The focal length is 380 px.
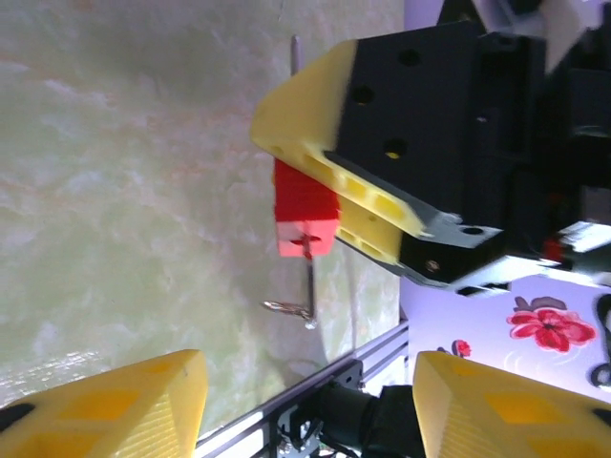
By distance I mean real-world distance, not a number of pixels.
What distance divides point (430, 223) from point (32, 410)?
9.2 centimetres

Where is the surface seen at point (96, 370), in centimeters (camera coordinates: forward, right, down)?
(23.7, -13.3, 9.1)

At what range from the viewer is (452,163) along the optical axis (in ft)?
0.299

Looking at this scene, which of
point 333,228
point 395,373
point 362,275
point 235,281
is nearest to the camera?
point 333,228

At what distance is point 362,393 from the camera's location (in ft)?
1.430

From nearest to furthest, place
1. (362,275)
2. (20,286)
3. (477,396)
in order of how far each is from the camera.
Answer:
(477,396) → (20,286) → (362,275)

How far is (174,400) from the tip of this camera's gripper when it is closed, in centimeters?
3.5

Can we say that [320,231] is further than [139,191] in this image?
No

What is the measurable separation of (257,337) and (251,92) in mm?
235

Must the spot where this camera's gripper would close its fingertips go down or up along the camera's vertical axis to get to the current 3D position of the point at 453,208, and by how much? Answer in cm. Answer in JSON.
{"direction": "up", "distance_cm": 3.5}

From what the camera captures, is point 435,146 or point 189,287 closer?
point 435,146

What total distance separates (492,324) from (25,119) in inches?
27.28

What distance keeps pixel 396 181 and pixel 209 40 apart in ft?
0.921

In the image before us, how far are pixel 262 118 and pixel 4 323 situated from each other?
0.613 ft

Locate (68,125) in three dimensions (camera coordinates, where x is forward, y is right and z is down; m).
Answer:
(0.221, -0.141, -0.061)

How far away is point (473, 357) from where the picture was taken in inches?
26.23

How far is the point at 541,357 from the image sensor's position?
0.607m

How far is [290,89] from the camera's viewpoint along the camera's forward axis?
112 millimetres

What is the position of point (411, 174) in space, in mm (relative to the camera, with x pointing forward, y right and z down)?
(91, 26, -13)

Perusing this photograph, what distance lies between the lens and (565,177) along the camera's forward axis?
97 mm

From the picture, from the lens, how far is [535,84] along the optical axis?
10.1 cm

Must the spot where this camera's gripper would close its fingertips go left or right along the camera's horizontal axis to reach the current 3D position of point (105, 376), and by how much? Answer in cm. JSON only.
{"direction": "left", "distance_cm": 4.1}

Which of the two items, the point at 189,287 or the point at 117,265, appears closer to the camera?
the point at 117,265

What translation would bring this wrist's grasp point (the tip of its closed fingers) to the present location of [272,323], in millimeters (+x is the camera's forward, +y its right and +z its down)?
(290, -35, 68)

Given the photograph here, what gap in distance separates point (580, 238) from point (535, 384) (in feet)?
0.130

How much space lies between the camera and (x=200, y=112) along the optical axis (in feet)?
0.991

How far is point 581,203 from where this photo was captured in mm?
84
